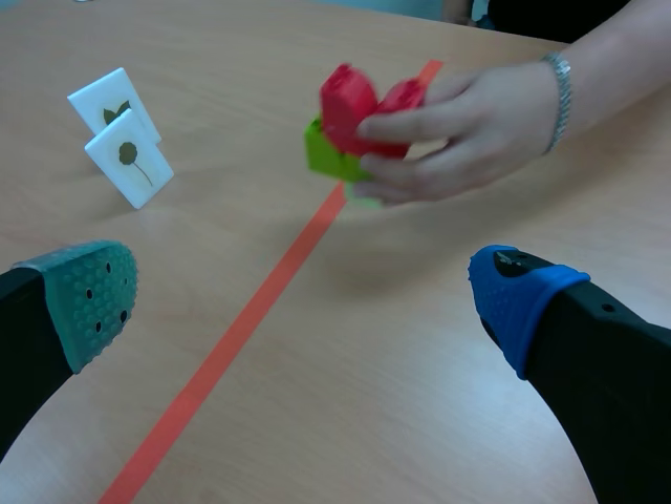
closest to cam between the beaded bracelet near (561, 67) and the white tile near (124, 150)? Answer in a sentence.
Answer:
Looking at the beaded bracelet near (561, 67) and the white tile near (124, 150), the camera sits closer to the beaded bracelet.
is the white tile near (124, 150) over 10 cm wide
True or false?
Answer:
false
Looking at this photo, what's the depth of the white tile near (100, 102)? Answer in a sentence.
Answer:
In camera coordinates, the white tile near (100, 102) has a depth of 41.8 cm.
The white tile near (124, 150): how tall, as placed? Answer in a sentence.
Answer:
In this pose, the height of the white tile near (124, 150) is 8.6 cm.
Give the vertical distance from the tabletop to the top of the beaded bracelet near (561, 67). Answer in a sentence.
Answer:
Measured up from the tabletop, the highest point of the beaded bracelet near (561, 67) is at 14.9 cm.
